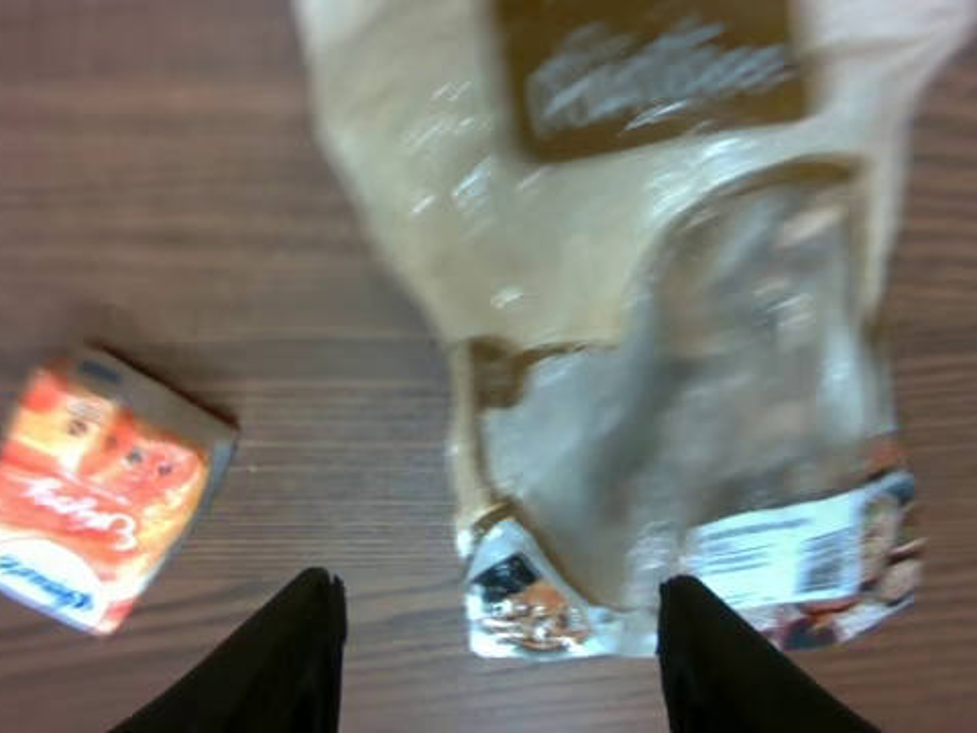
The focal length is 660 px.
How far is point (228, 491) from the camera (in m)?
0.216
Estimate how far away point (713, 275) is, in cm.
17.6
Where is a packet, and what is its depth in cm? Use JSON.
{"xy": [112, 459], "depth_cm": 17.9}
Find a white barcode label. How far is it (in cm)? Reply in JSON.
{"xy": [760, 577], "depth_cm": 20.0}
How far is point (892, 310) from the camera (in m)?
0.194
